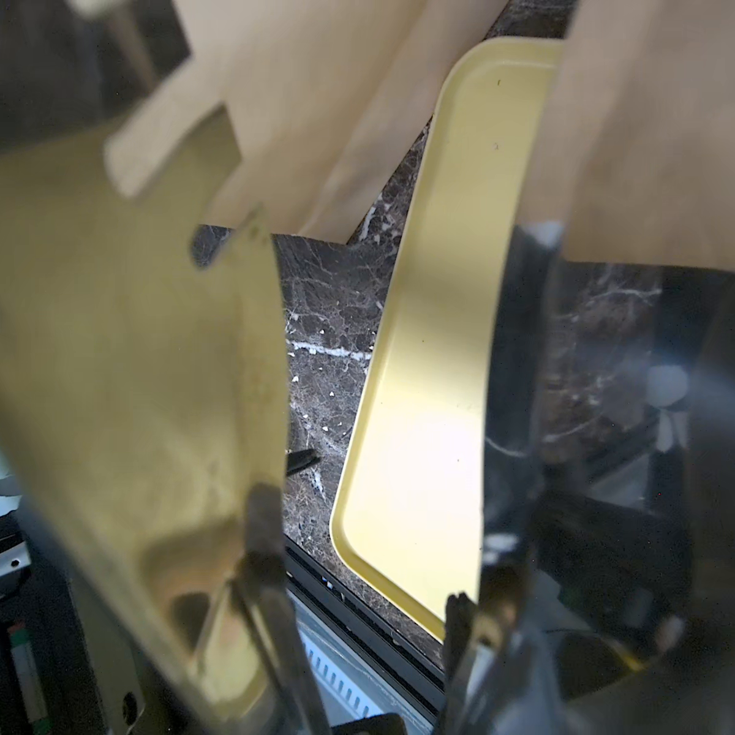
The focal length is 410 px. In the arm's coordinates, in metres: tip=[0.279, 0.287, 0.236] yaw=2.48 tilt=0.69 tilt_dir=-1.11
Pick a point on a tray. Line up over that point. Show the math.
Tray: at (407, 516)
Where the gripper would land: (562, 414)
Offset right in the picture ~ -0.112 m
Offset up in the picture ~ -0.101 m
Picture right, in the arm's axes = (cos(yaw), sin(yaw)) = (cos(2.48), sin(2.48)) = (-0.789, 0.614)
Picture up, in the arm's axes = (-sin(yaw), cos(yaw)) = (-0.614, -0.789)
Move = offset right * picture right + offset up * picture up = -0.112 * (-0.789, 0.614) + (-0.101) * (-0.614, -0.789) = (0.150, 0.011) m
Target = tip + move = (0.279, 0.287) + (0.150, 0.011) = (0.429, 0.298) m
Length of the move = sqrt(0.150**2 + 0.011**2) = 0.150 m
Lined up before the move (within 0.02 m)? 0.150 >= 0.02, so no
